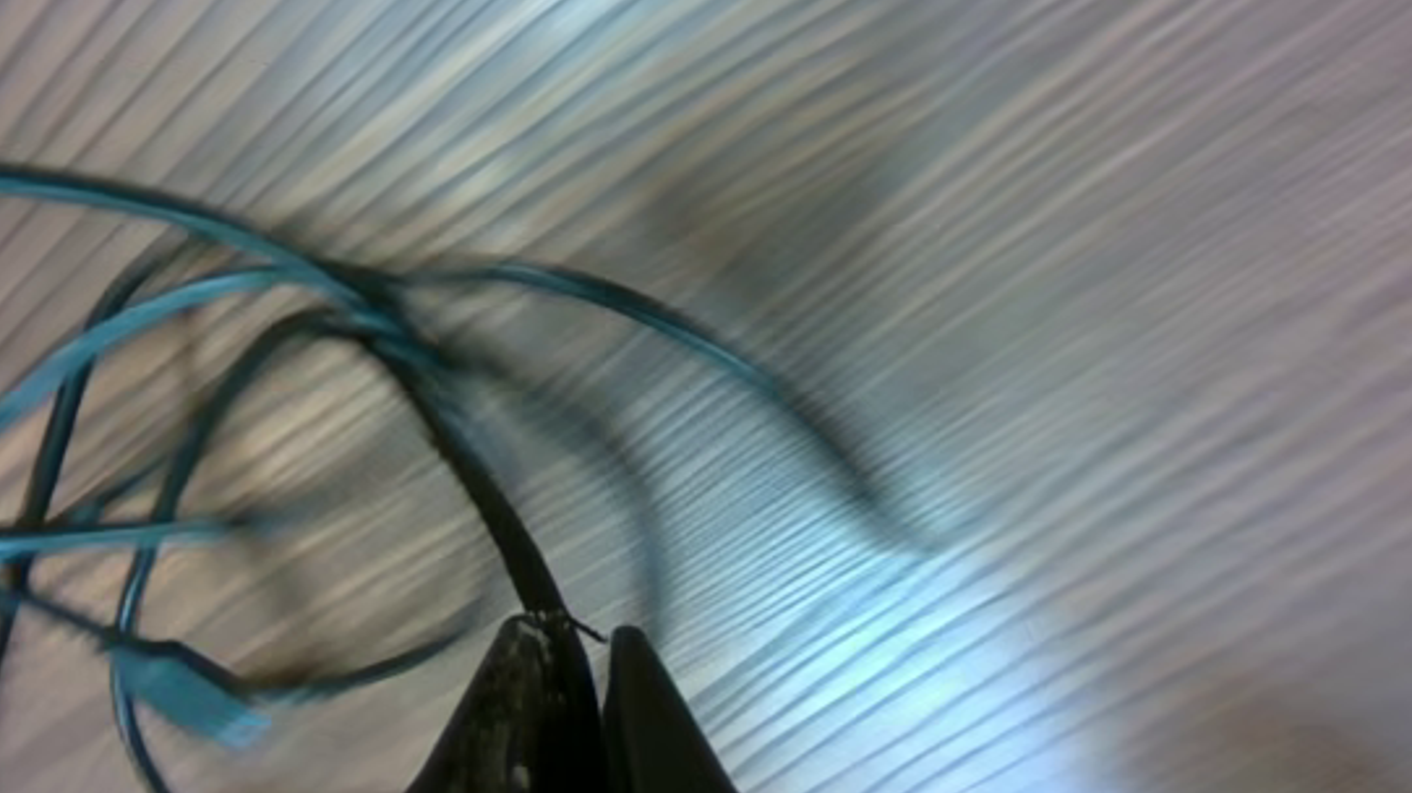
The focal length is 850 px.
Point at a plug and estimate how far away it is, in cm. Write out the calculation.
Position in the image: (173, 676)
Edge pixels: (120, 644), (257, 735)
Size in pixels = √((257 - 120)² + (735 - 644)²) = 164 px
True size ≈ 4.9 cm
Depth = focal length × true size / size in pixels = 850 × 4.9 / 164 = 25.4 cm
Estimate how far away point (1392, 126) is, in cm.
17.4
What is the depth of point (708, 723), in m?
0.239
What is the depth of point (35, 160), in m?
0.203
